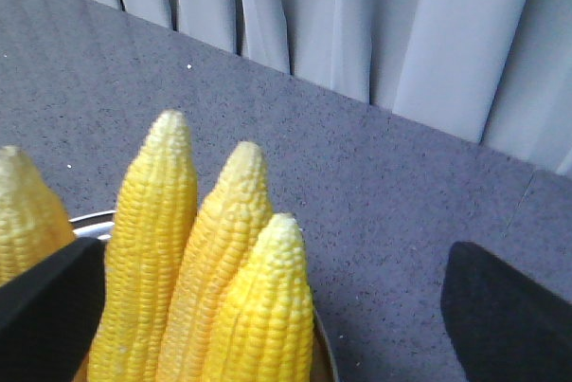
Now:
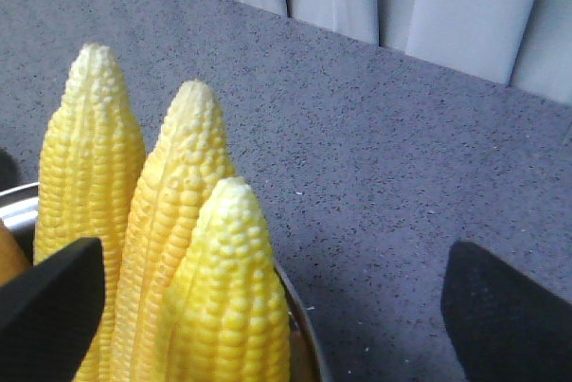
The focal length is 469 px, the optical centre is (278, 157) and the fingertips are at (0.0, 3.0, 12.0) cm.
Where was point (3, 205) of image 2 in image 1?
[78, 227]
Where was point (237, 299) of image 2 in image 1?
[283, 297]
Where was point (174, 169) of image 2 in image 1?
[231, 205]
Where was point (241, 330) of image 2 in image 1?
[284, 319]
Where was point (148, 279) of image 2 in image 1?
[203, 288]
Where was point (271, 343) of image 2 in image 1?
[303, 331]
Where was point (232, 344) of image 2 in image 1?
[278, 329]
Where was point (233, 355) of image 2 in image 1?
[278, 337]
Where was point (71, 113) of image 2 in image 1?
[150, 161]
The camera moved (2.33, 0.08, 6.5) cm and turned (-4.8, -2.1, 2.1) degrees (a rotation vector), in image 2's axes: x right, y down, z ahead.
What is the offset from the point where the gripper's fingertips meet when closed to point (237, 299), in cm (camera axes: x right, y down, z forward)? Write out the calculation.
Same point in image 1: (283, 297)
Lens distortion: small
With the camera's turn undone = (283, 297) rotated by (4.8, 2.1, -2.1) degrees = (304, 255)
Shift in x = 304 - 237 = 67 px
Pixels from centre = 304 - 278 = 26 px
Depth = (focal length × move right - pixels from centre × move ahead) / shift = (469 × 2.33 - 26 × 6.5) / 67 = (1092.77 - 169) / 67 = 923.77 / 67 = 13.8 cm
Right of the camera = (x - centre x) × depth / focal length = (237 - 278) × 13.8 / 469 = -1.2 cm
Down from the camera = (y - centre y) × depth / focal length = (299 - 157) × 13.8 / 469 = 4.2 cm
From the fingertips = (right, down, depth) - fingertips = (-1.2, 4.2, 13.8) - (0.0, 3.0, 12.0) = (-1.2, 1.2, 1.8) cm
Would the fingertips close on that exact spot? maybe
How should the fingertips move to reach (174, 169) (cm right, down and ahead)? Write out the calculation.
Same point in image 1: (231, 205)
Lens distortion: small
With the camera's turn undone = (231, 205) rotated by (4.8, 2.1, -2.1) degrees = (250, 167)
Shift in x = 250 - 174 = 76 px
Pixels from centre = 250 - 278 = -28 px
Depth = (focal length × move right - pixels from centre × move ahead) / shift = (469 × 2.33 - (-28) × 6.5) / 76 = (1092.77 - (-182)) / 76 = 1274.77 / 76 = 16.8 cm
Right of the camera = (x - centre x) × depth / focal length = (174 - 278) × 16.8 / 469 = -3.7 cm
Down from the camera = (y - centre y) × depth / focal length = (169 - 157) × 16.8 / 469 = 0.4 cm
From the fingertips = (right, down, depth) - fingertips = (-3.7, 0.4, 16.8) - (0.0, 3.0, 12.0) = (-3.7, -2.6, 4.8) cm
Would the fingertips close on that exact spot? no
